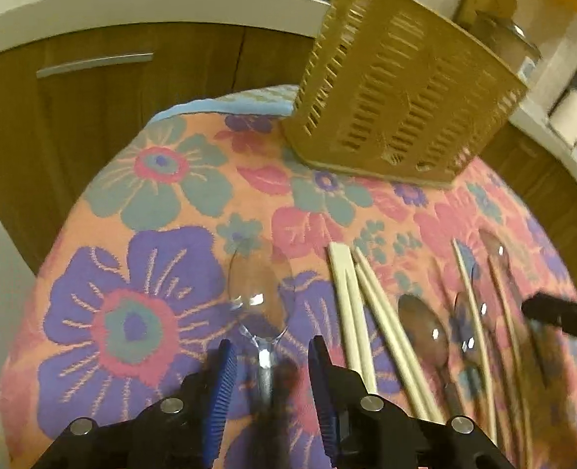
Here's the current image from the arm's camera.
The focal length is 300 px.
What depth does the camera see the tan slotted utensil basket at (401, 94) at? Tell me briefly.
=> The tan slotted utensil basket at (401, 94) has a depth from the camera of 18.4 centimeters.
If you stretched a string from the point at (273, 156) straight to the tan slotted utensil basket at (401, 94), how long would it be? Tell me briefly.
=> From the point at (273, 156) to the tan slotted utensil basket at (401, 94) it is 10.4 centimeters.
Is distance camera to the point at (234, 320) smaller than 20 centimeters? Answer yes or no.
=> yes
